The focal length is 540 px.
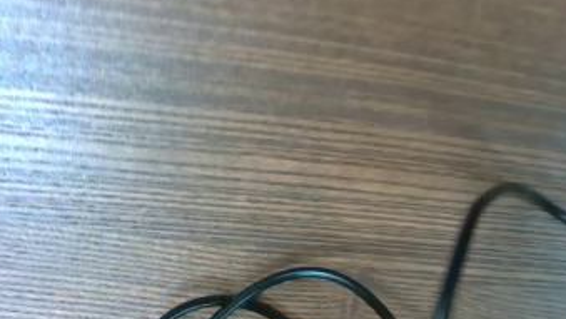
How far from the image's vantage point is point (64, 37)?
175mm

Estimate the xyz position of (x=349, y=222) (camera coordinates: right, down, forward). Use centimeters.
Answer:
(2.2, 2.1, 17.8)

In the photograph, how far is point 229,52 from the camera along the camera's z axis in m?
0.175

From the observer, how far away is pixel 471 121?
17.6cm

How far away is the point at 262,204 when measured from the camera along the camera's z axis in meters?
0.178

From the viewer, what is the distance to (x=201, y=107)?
0.176m

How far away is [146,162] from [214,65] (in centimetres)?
3.7

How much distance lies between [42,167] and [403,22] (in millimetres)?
120

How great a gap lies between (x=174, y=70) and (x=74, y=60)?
2.9 centimetres

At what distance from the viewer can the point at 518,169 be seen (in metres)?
0.177

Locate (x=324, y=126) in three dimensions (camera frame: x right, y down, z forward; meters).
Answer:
(0.014, -0.011, 0.176)

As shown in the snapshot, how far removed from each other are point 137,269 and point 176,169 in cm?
3.4

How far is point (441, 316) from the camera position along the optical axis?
180 mm

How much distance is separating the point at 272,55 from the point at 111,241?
0.077 m

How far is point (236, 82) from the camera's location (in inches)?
6.91

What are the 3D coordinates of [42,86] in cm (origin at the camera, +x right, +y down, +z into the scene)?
(-7.0, -2.2, 17.6)

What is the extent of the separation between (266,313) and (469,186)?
8.0 centimetres

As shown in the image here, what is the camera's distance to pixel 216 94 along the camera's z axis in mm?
176
